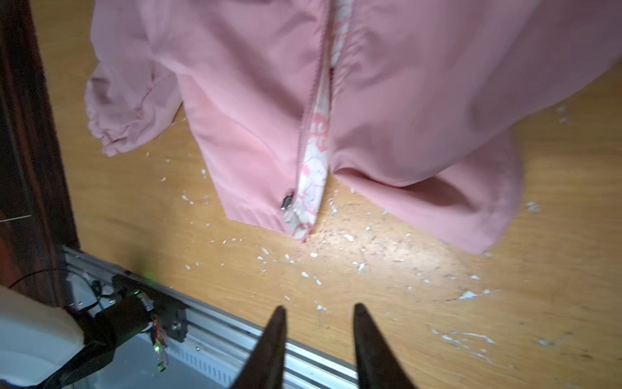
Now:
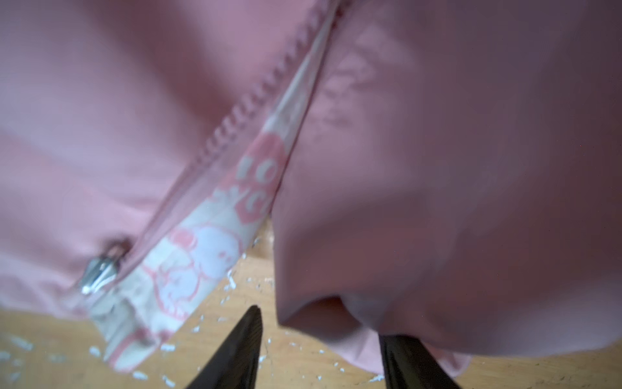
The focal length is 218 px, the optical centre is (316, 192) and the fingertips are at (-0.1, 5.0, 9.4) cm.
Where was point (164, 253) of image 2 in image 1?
[302, 183]
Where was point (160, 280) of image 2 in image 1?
[303, 197]
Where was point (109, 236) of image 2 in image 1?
[285, 188]
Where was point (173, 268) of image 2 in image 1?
[306, 189]
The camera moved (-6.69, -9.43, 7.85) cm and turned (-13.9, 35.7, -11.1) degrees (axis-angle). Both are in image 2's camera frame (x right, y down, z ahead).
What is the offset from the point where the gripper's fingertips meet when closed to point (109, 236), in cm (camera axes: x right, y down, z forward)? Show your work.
Same point in image 1: (285, 188)
Lens distortion: small
Without the rotation = (285, 188) rotated by (13.9, -35.7, 11.1) degrees = (110, 94)
Shift in y = 94 - 236 = -142 px
Pixels from centre = 94 - 192 = -98 px
Depth = (focal length * move down - pixels from centre * move ahead) / shift = (218 * (-9.43) - (-98) * 7.85) / (-142) = (-2055.74 - (-769.3)) / (-142) = -1286.44 / (-142) = 9.1 cm
Right of the camera ~ -8.7 cm
Down from the camera ~ 1.7 cm
From the fingertips = (right, down, depth) - fingertips = (-8.7, 1.7, 9.1) - (-0.1, 5.0, 9.4) = (-8.6, -3.3, -0.3) cm
Is that point where the fingertips would close? no
